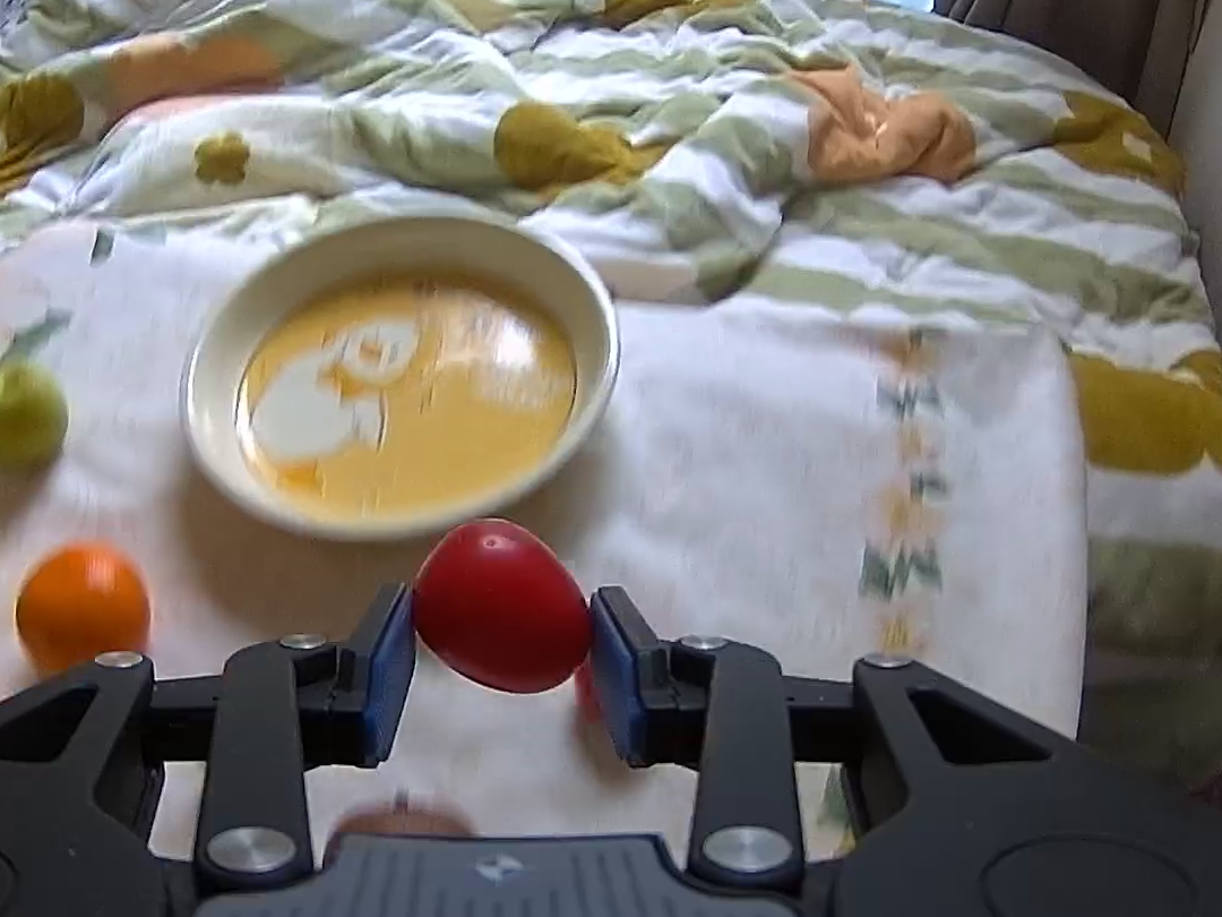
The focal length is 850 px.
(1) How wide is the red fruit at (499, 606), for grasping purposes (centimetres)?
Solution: 3.2 cm
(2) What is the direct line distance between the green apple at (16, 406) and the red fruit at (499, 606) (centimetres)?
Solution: 32.5 cm
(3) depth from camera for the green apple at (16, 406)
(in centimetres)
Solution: 36.2 cm
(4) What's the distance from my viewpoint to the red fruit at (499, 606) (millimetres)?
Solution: 136 mm
